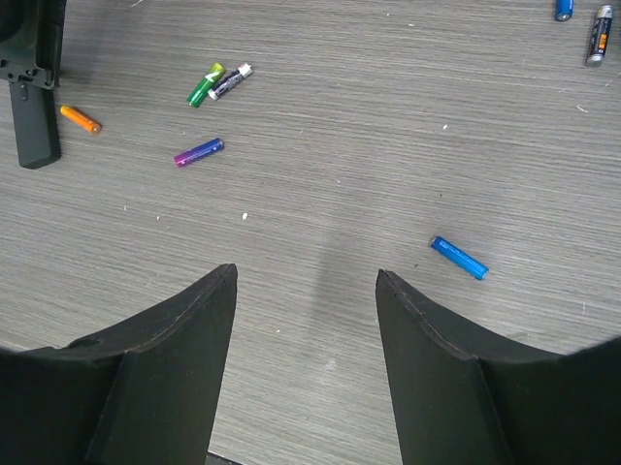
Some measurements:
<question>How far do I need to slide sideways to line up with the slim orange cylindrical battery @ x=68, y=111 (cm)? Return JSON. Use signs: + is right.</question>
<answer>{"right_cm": -22.5}</answer>
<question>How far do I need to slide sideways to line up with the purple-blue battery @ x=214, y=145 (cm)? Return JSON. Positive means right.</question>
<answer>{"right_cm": -7.9}</answer>
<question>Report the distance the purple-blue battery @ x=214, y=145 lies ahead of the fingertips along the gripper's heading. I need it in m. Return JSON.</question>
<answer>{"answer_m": 0.175}</answer>
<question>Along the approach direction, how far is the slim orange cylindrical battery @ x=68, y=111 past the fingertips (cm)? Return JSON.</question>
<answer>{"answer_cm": 22.7}</answer>
